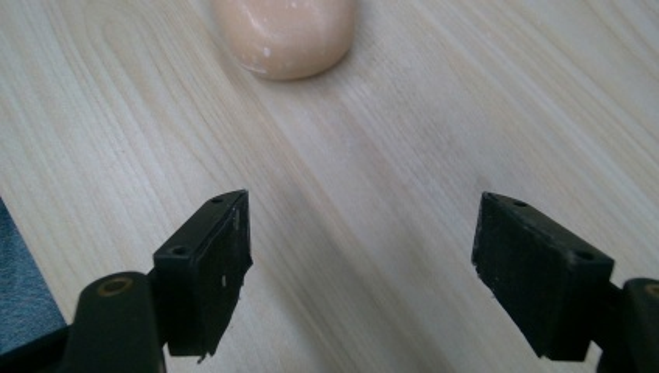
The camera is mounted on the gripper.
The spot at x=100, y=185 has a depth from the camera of 13.6 centimeters.
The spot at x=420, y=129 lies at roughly 13.8 centimeters from the camera.
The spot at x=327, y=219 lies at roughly 13.2 centimeters from the camera.
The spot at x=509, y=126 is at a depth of 13.8 centimeters.
